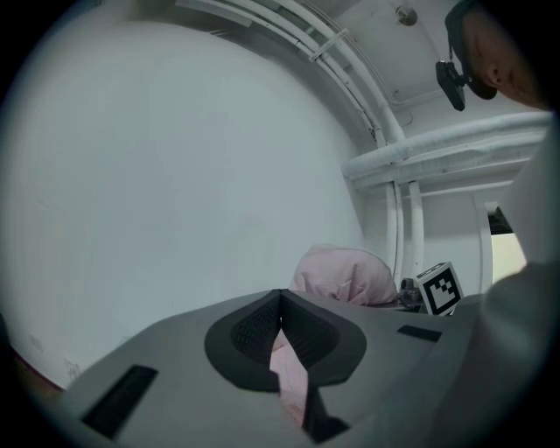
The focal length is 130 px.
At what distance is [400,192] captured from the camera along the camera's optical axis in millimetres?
870

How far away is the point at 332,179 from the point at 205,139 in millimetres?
860

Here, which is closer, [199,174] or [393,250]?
[199,174]

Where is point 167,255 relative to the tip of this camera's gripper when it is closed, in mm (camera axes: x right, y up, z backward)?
(-390, -51, -250)

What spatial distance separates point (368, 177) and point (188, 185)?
4.280 ft

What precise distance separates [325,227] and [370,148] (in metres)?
1.365

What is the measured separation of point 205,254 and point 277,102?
3.240ft

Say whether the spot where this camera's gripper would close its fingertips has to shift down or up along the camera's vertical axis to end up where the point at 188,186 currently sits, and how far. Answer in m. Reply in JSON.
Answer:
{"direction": "up", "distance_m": 0.190}

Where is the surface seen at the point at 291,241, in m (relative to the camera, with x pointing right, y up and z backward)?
(0.056, -0.091, -0.670)

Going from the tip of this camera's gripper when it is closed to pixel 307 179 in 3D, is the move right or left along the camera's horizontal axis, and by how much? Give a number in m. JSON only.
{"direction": "right", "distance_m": 0.155}

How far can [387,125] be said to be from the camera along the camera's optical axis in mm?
1112

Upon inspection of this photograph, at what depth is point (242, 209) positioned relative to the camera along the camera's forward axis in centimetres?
53.3

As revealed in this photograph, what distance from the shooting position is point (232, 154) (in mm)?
518

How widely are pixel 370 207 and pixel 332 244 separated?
30.70 inches

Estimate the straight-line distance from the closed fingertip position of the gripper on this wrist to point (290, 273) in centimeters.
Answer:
57.6

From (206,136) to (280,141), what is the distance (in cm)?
39.9

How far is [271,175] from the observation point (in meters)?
0.627

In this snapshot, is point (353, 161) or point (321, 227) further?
point (353, 161)

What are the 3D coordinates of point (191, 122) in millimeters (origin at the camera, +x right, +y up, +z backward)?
(-379, 433, -411)

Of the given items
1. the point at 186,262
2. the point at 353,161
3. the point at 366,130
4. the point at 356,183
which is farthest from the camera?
the point at 366,130

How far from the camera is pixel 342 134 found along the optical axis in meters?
1.185

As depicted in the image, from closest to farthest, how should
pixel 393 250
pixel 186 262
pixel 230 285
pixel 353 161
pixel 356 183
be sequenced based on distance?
1. pixel 186 262
2. pixel 230 285
3. pixel 393 250
4. pixel 353 161
5. pixel 356 183

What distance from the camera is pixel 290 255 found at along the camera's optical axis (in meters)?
0.657

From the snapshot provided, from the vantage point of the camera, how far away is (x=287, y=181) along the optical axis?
0.682 m

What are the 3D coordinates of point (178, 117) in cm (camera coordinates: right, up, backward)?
(-42.9, 44.6, -37.6)

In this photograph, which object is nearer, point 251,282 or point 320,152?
point 251,282

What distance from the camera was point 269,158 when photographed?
2.053 ft
